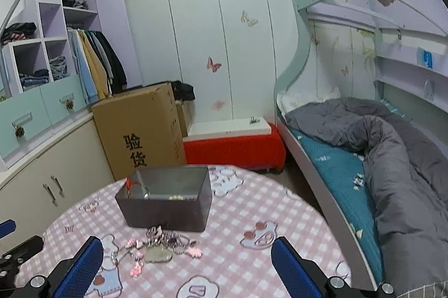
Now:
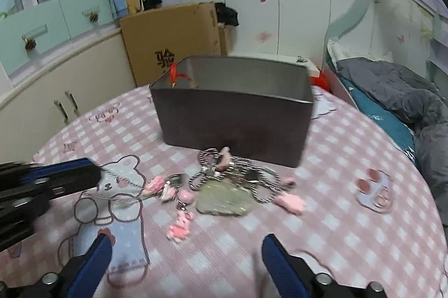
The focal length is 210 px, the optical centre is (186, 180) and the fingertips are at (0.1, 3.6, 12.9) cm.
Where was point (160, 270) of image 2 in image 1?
[128, 290]
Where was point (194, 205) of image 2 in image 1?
[143, 259]
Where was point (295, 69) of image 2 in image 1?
[203, 171]
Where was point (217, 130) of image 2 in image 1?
[154, 217]
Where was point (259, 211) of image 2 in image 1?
[177, 259]
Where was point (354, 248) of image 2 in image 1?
[234, 272]
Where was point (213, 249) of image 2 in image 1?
[153, 278]
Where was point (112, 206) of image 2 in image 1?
[102, 263]
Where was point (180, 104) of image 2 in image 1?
[132, 206]
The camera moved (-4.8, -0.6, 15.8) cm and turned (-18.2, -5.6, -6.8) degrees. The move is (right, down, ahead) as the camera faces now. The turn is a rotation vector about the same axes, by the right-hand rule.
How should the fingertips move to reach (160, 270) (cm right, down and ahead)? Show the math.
Match in image 1: (128, 290)
Lens distortion: too large to triangulate
Estimated depth ≈ 13.6 cm
Right of the camera ≈ -1.8 cm
Down from the camera ≈ 6.3 cm
Offset = (right, down, depth) − fingertips = (-1.8, 6.3, 13.6) − (0.1, 3.6, 12.9) = (-1.9, 2.7, 0.7) cm
Between the fingers? no
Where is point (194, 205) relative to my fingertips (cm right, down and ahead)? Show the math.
Match in image 1: (143, 259)
Lens distortion: too large to triangulate
Estimated depth ≈ 16.8 cm
Right of the camera = (x − centre x) × depth / focal length = (194 − 186) × 16.8 / 210 = 0.6 cm
Down from the camera = (y − centre y) × depth / focal length = (205 − 180) × 16.8 / 210 = 2.0 cm
Offset = (right, down, depth) − fingertips = (0.6, 2.0, 16.8) − (0.1, 3.6, 12.9) = (0.5, -1.6, 3.9) cm
Between the fingers? no
